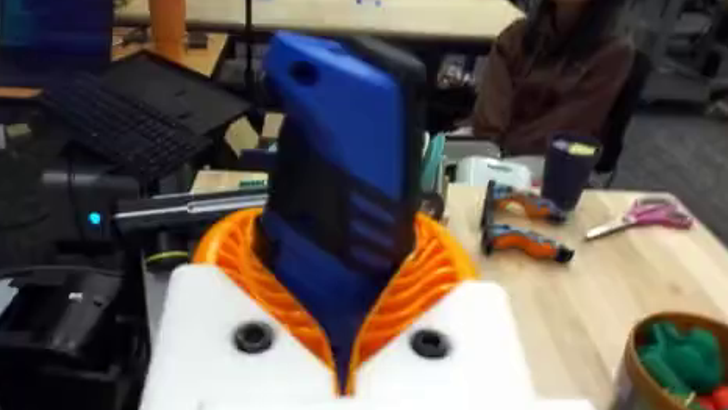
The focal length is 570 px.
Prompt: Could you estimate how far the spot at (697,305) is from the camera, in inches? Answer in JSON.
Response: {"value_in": 29.7}

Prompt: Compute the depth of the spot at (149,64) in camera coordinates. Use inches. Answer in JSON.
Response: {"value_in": 49.5}

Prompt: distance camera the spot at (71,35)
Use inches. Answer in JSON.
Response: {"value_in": 59.3}

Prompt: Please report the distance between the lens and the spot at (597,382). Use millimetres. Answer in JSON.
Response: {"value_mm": 622}

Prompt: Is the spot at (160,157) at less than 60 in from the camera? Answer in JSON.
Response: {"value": true}

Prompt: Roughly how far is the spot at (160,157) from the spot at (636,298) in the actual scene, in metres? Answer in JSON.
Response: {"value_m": 0.727}

